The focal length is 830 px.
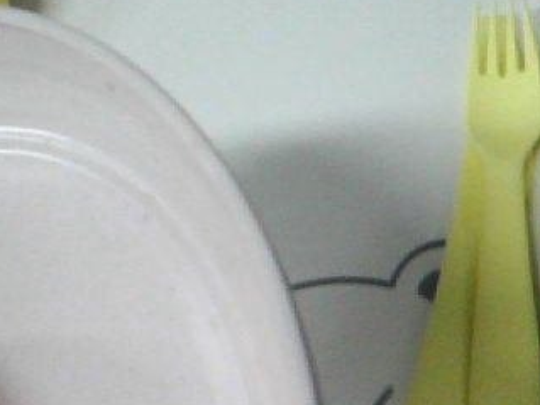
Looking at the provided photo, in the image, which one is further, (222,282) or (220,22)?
(220,22)

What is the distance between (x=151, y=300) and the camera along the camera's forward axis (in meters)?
0.152

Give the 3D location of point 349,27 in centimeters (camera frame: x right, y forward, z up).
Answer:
(3.0, 31.6, 6.5)

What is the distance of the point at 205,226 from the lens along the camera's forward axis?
14.7 cm

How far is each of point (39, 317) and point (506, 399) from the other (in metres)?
0.126

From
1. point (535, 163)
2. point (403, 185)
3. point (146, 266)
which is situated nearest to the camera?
point (146, 266)

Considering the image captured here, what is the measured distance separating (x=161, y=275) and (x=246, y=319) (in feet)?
0.066

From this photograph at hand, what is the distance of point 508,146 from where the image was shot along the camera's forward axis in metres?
0.253

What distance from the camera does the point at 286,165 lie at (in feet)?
0.979

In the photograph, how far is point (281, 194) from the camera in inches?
11.53

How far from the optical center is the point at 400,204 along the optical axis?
0.887ft

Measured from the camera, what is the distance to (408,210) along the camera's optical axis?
0.878ft

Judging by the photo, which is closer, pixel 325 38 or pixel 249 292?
pixel 249 292

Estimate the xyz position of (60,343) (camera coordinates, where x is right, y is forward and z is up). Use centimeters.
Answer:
(-3.9, 15.7, -2.6)

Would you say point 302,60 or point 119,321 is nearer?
point 119,321

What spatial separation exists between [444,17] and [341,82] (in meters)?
0.043

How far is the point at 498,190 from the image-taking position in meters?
0.248

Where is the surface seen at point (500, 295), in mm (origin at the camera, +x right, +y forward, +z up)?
(66, 232, -26)

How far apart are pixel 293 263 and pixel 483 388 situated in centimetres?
8.1

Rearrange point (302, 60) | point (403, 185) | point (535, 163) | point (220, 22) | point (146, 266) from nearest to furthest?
point (146, 266) < point (535, 163) < point (403, 185) < point (302, 60) < point (220, 22)

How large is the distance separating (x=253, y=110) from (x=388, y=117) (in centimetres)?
5.6

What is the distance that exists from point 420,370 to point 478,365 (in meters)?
0.017

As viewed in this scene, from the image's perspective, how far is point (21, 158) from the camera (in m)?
0.168
